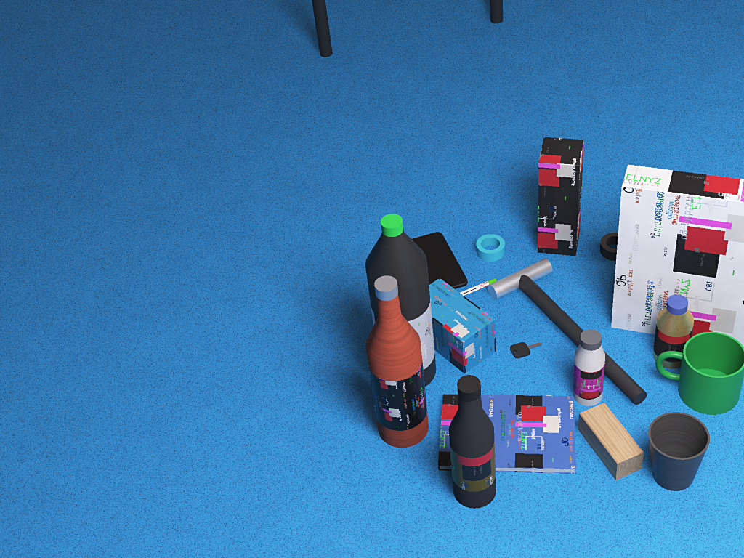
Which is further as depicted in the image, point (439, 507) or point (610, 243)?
point (610, 243)

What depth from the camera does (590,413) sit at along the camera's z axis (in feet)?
5.319

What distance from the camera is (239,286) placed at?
1.940 m

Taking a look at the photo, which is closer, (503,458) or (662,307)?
(503,458)

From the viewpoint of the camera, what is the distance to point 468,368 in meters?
1.751

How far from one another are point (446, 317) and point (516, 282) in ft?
0.575

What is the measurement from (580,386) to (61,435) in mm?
791

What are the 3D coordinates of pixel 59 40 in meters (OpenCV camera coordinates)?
(-0.712, -0.545, 2.582)

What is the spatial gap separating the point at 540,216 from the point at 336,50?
777 mm

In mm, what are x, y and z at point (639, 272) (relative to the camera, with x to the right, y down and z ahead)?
(400, -10, 1691)

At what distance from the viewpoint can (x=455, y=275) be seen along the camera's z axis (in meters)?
1.897

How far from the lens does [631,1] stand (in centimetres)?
247.2

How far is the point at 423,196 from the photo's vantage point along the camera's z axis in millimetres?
2065

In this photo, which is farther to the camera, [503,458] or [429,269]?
[429,269]

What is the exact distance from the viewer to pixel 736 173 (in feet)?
6.656

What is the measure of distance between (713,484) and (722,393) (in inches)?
5.33

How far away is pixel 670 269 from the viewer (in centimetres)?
166.7
